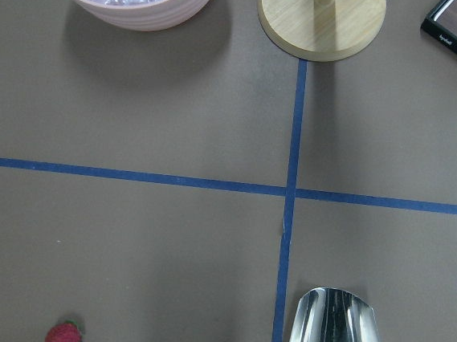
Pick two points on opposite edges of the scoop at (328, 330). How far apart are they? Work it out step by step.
Physical size ≈ 8.4 cm
Endpoints: (291, 330), (377, 330)
Size in pixels = 377 - 291 = 86 px
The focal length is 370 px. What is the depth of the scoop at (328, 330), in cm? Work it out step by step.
Depth = focal length * physical size / size in pixels = 370 * 8.4 / 86 = 36.1 cm
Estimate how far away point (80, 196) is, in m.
0.41
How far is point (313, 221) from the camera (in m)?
0.40
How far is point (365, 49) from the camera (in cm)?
44.1
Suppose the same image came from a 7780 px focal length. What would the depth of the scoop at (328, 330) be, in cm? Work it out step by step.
Depth = focal length * physical size / size in pixels = 7780 * 8.4 / 86 = 759.9 cm
